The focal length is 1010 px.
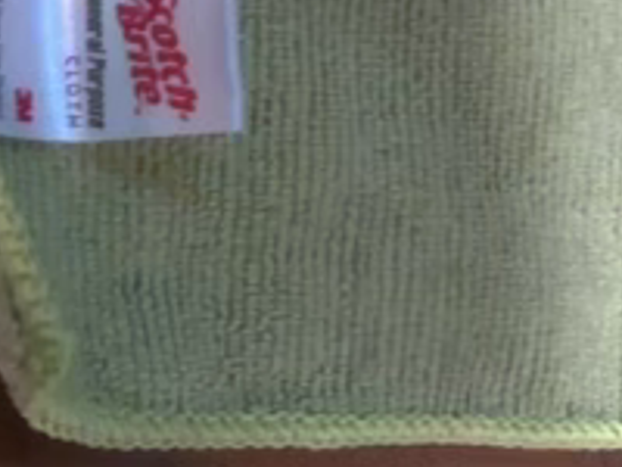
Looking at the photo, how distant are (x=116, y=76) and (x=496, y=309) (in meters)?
0.062

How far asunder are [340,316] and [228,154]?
0.089 ft

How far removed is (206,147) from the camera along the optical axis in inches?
5.14

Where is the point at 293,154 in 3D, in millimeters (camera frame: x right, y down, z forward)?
(-3, -11, 135)

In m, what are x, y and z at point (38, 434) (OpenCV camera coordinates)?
(-0.035, 0.026, 0.125)

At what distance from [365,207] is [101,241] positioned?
0.036 meters

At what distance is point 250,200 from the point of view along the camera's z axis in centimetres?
13.3

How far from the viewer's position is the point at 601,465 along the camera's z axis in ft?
0.519

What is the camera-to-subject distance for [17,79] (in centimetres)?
12.1

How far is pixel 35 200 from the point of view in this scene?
0.402 feet

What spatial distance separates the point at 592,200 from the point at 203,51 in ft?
0.215

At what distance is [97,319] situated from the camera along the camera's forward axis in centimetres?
12.5

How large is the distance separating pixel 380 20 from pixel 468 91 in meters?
0.016

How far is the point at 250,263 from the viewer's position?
134 mm

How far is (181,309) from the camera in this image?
0.428 ft

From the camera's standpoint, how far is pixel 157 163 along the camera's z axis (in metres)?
0.129

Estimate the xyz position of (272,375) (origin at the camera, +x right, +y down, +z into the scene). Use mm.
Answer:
(-6, 19, 135)
